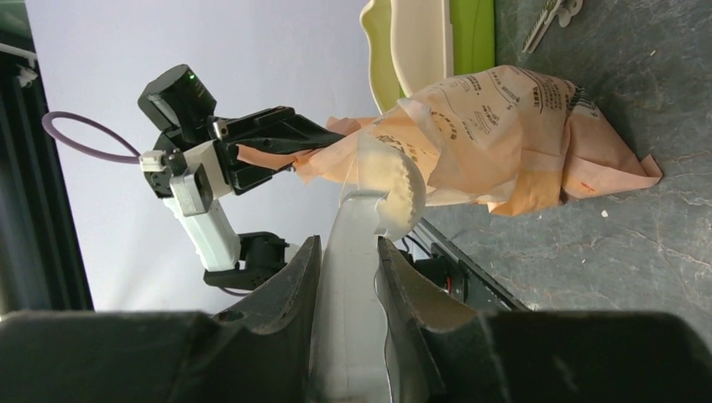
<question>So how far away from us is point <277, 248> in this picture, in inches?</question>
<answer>Maybe 25.8 in.</answer>
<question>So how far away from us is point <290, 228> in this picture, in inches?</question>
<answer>Maybe 40.2 in.</answer>
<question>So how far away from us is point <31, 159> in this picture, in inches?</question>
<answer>Maybe 84.7 in.</answer>
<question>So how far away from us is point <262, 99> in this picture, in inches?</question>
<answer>Maybe 37.1 in.</answer>
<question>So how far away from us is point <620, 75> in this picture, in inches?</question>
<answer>Maybe 11.5 in.</answer>
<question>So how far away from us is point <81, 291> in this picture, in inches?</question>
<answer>Maybe 96.0 in.</answer>
